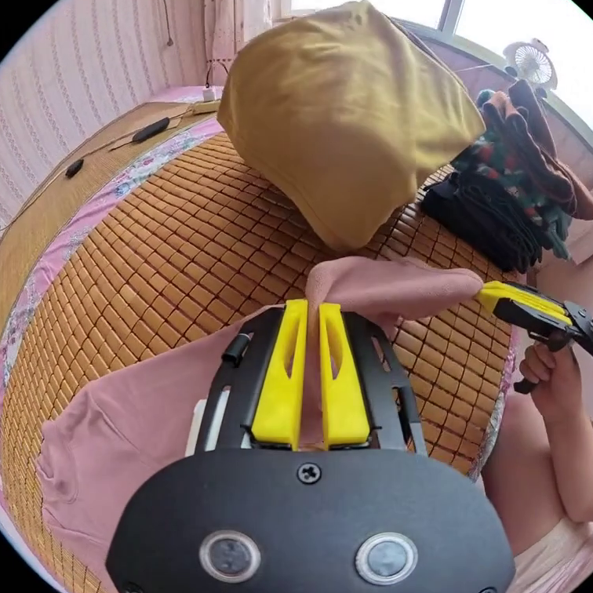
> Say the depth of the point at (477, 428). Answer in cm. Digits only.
24.2
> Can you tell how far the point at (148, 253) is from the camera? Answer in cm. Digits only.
39.8
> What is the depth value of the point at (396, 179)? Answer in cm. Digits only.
21.6
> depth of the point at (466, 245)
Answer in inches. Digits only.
15.7
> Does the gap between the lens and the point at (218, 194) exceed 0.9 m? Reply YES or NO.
NO
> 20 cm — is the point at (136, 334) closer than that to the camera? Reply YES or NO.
NO
